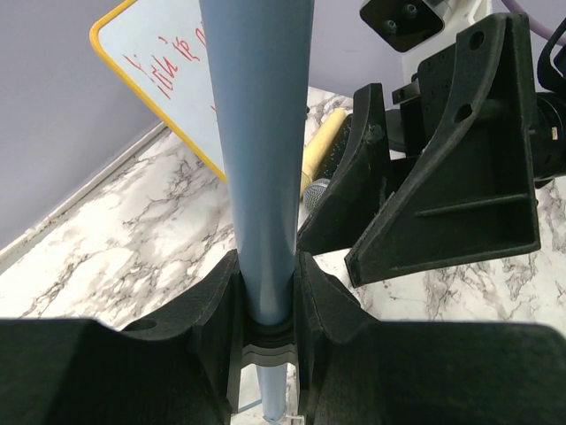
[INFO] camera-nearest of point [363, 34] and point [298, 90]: point [298, 90]
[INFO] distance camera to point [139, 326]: 70 mm
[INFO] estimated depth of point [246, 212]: 88 mm
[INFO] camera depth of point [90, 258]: 453 mm
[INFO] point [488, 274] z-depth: 449 mm
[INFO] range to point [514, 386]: 30 mm
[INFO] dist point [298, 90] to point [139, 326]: 57 mm
